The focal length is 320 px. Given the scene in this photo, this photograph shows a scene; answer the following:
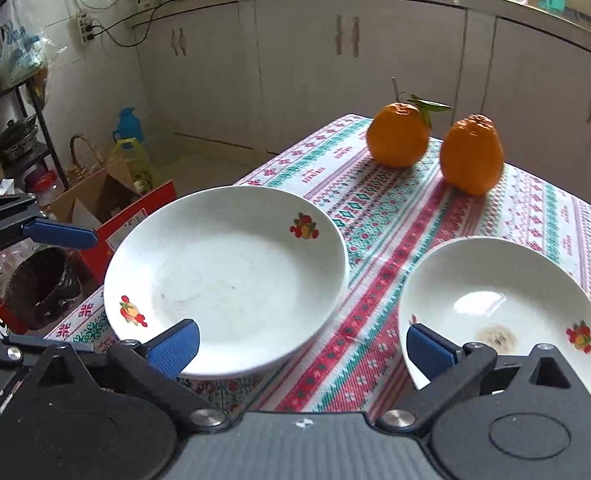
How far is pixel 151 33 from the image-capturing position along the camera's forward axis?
128.2 cm

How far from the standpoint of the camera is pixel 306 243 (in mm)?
259

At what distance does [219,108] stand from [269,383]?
1.42 m

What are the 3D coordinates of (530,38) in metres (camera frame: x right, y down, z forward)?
(0.636, -0.562, 0.572)

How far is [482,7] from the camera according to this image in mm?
589

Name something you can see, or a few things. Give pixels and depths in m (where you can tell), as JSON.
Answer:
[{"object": "red carton", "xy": [141, 212]}, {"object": "open cardboard box", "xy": [98, 195], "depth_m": 0.901}]

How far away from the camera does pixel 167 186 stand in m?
0.77

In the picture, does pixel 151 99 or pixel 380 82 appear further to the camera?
pixel 151 99

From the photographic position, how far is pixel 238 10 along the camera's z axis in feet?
3.29

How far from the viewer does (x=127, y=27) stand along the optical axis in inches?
49.44

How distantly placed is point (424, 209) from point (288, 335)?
0.673 feet

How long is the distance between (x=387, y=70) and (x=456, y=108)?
24.6 centimetres

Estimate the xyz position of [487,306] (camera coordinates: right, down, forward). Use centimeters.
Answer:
(15.4, 5.2, 22.3)

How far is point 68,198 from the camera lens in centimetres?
81.9

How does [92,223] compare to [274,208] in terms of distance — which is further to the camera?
[92,223]

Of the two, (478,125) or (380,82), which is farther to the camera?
(380,82)

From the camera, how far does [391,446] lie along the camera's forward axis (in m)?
0.05

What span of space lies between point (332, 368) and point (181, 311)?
0.387ft
